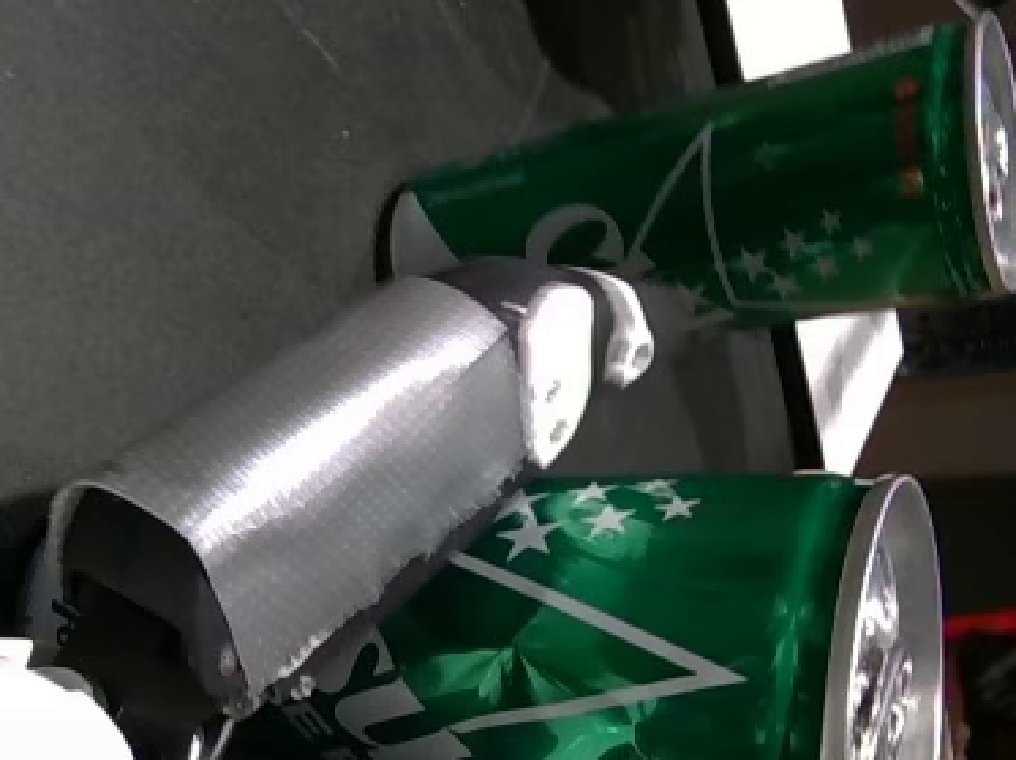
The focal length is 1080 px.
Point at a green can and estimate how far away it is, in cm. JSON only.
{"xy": [862, 178], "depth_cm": 19.2}
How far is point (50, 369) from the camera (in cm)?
18.5
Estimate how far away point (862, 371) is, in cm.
62.6
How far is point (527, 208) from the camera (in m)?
0.232
